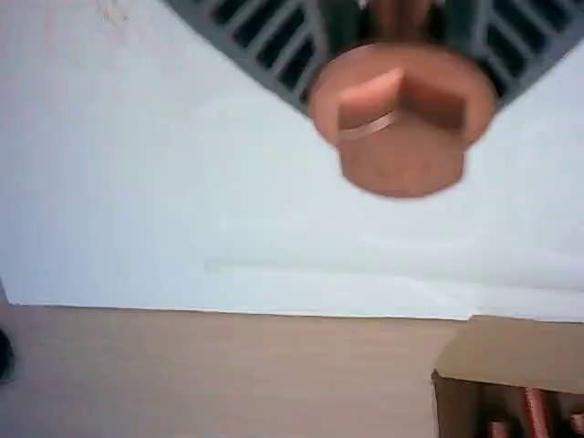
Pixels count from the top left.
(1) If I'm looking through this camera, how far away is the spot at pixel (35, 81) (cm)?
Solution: 24.8
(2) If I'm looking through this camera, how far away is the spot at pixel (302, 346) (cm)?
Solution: 28.9
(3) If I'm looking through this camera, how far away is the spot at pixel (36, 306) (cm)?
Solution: 23.2
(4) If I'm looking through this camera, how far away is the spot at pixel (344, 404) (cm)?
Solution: 29.1
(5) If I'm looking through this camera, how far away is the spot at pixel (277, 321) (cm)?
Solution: 28.6
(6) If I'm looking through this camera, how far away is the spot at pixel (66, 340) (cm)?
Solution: 23.4
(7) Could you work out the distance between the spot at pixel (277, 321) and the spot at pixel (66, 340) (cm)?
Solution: 12.9
